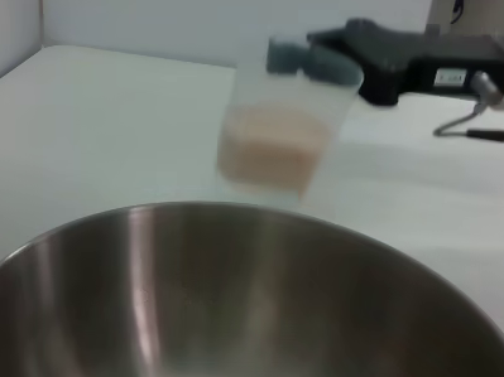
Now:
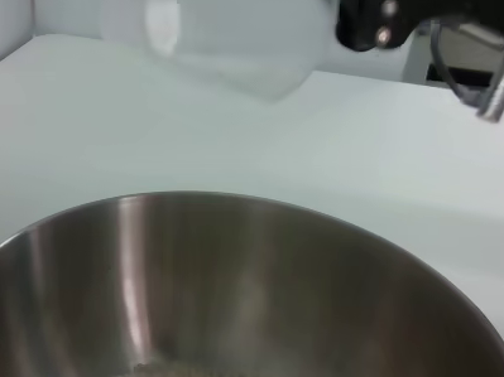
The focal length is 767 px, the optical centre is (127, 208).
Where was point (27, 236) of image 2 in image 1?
[36, 247]
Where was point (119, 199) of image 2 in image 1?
[129, 210]
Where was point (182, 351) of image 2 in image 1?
[191, 363]
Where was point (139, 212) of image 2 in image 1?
[149, 223]
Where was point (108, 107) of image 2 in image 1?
[117, 119]
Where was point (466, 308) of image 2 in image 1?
[480, 320]
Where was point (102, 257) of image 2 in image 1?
[112, 268]
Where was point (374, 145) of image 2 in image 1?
[384, 158]
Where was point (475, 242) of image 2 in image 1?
[487, 256]
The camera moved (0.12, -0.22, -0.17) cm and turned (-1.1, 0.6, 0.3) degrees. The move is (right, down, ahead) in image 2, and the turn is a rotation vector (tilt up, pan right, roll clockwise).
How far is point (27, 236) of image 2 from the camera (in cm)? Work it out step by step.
In image 1: (36, 247)
Lens distortion: small
With the camera's turn undone = (36, 247) rotated by (1.1, -0.6, -0.3) degrees = (28, 233)
Parallax in y = 233 - 236 = -3 px, too small to triangulate
Estimated depth ≈ 35.3 cm
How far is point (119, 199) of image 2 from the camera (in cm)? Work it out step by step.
In image 1: (129, 210)
Lens distortion: small
With the camera's turn undone = (129, 210) rotated by (1.1, -0.6, -0.3) degrees = (121, 195)
Parallax in y = 195 - 199 = -4 px, too small to triangulate
Estimated depth ≈ 39.3 cm
